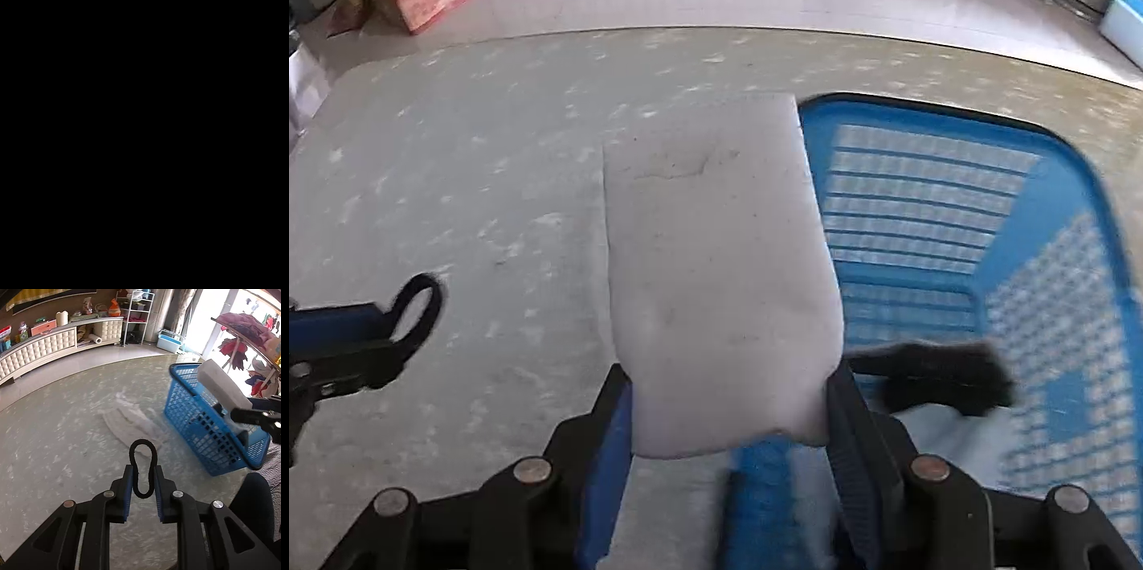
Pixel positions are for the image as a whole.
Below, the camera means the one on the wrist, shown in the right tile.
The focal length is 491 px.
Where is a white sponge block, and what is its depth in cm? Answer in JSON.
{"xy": [720, 265], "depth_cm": 11.7}
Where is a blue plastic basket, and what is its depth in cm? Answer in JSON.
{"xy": [1089, 217], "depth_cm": 19.6}
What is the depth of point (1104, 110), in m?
0.42
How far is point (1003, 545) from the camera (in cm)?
6.2
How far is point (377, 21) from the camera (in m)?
1.33
